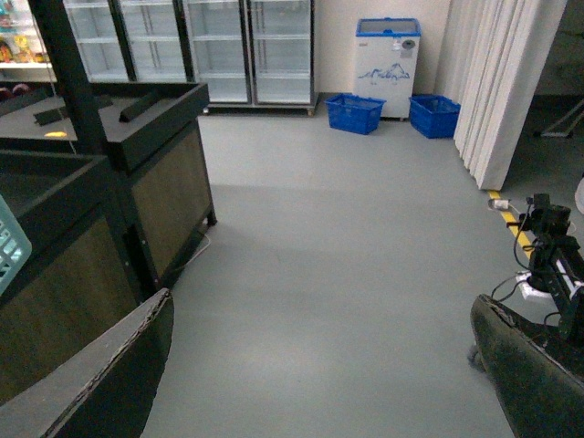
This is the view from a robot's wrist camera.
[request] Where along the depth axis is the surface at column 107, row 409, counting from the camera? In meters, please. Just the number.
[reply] 0.071
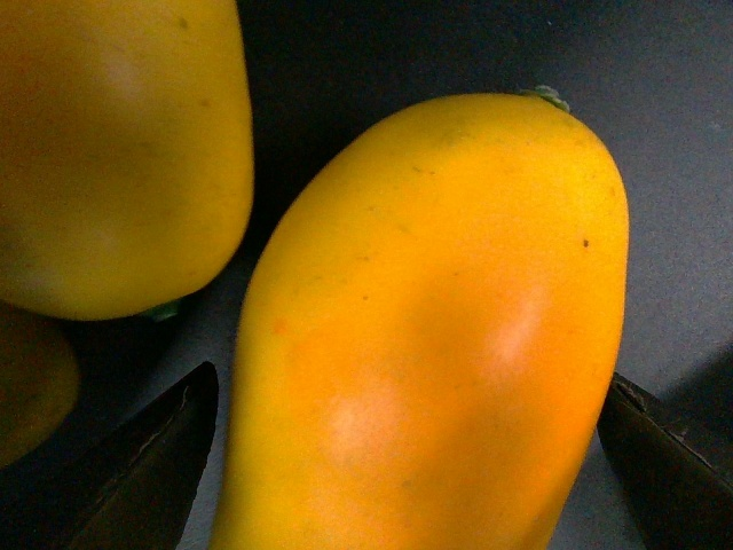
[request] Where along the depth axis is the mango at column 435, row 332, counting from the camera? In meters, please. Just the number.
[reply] 0.059
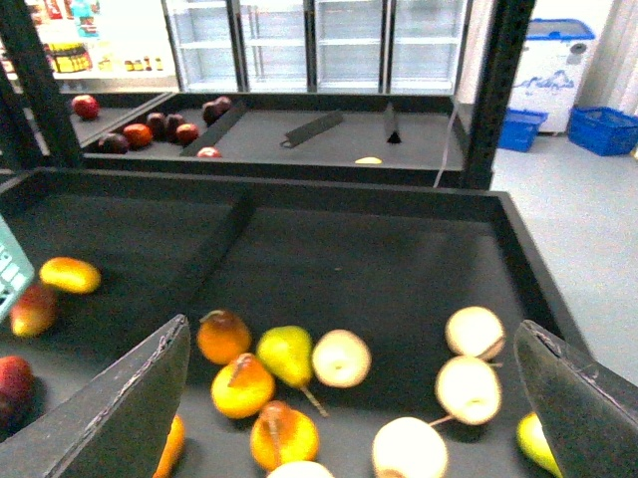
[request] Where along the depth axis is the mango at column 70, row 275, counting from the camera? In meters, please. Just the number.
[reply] 0.719
